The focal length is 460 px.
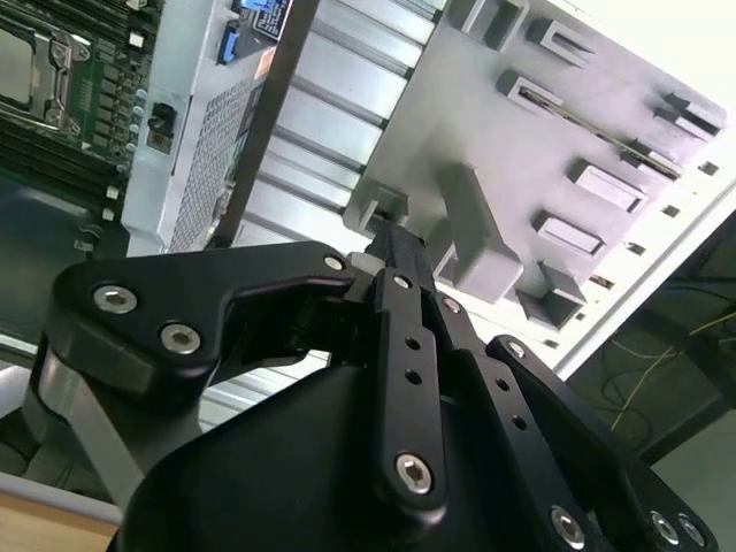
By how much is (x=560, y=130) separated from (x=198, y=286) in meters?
0.32

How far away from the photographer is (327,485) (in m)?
0.07

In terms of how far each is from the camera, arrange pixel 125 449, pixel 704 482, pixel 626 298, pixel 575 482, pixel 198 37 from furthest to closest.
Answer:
pixel 704 482
pixel 626 298
pixel 198 37
pixel 575 482
pixel 125 449

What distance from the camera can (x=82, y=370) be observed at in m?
0.07

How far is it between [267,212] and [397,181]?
0.369 feet

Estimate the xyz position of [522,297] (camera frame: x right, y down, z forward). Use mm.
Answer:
(138, 22, 402)

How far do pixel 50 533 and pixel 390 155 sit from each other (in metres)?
1.03

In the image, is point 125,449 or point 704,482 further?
point 704,482

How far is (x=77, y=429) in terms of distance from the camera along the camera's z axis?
2.92 inches

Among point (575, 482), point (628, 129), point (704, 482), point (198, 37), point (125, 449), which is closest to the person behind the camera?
point (125, 449)

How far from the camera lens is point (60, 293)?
0.07m

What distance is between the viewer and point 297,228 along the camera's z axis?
39.1 centimetres

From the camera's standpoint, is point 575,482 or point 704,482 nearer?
point 575,482

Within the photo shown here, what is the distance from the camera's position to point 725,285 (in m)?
1.29

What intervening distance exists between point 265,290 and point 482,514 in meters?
0.06

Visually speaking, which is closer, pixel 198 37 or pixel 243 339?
pixel 243 339

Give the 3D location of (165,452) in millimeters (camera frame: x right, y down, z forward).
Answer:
(-30, 27, 67)

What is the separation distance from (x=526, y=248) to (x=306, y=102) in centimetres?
21.4

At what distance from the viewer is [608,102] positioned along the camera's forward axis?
12.61 inches

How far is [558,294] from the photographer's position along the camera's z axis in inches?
15.53

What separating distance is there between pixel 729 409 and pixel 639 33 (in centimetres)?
182.3

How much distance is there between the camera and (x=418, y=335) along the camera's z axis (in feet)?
0.33

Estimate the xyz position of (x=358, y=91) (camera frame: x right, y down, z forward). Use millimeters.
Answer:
(-6, -132, 330)
